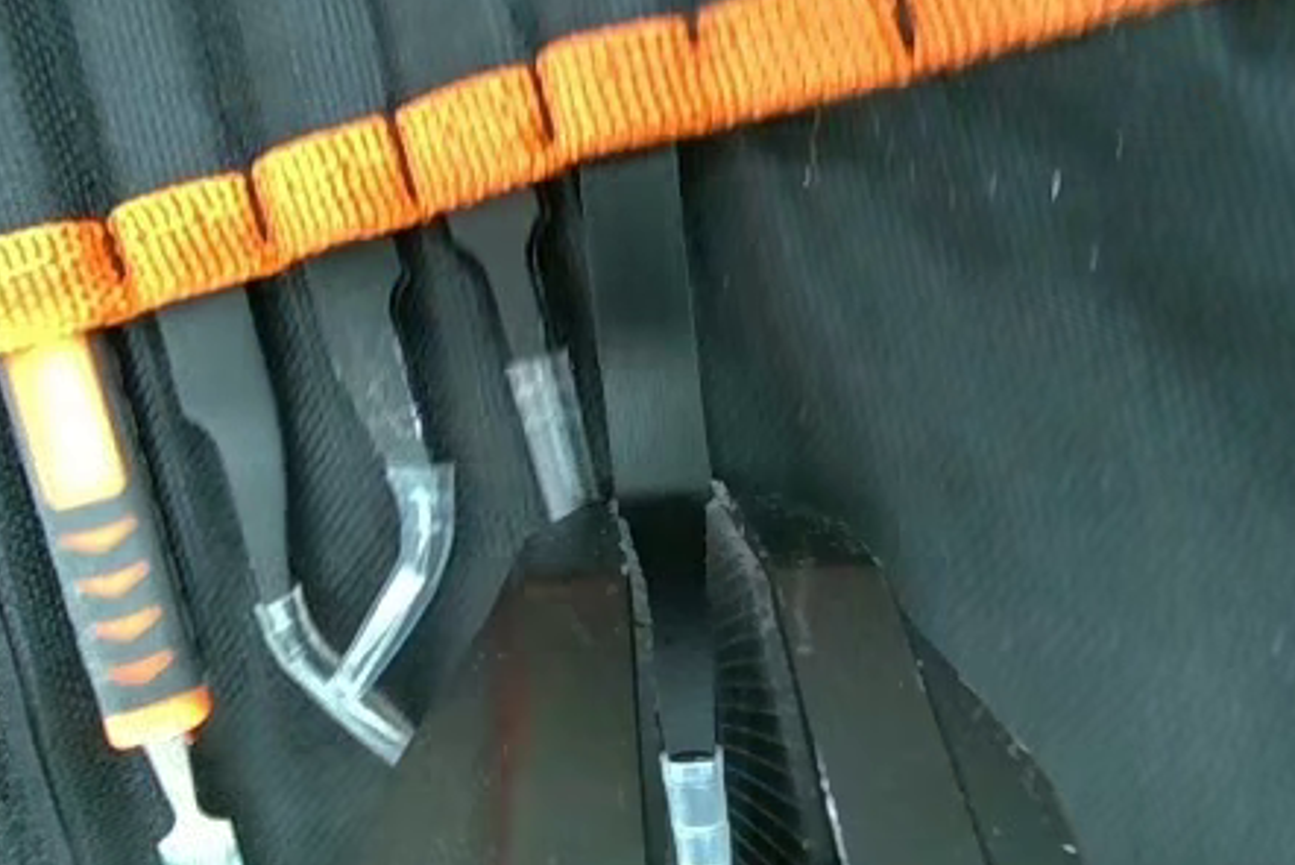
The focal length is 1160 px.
Operator: What's the distance to the orange-striped handle from the camera position (meters)? Leave out the unit.
Robot: 0.102
Operator: Please, the length of the orange-striped handle (meters)? Leave out the unit.
Robot: 0.037
